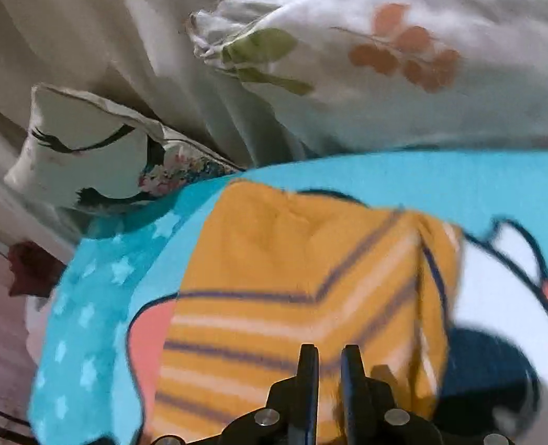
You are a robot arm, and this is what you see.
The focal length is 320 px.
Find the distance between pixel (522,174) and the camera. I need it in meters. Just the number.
0.208
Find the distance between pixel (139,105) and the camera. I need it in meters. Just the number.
0.393
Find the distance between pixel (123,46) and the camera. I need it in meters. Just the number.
0.315
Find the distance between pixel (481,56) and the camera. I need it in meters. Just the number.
0.170
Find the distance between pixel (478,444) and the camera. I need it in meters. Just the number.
0.052
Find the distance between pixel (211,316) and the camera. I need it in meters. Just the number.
0.218
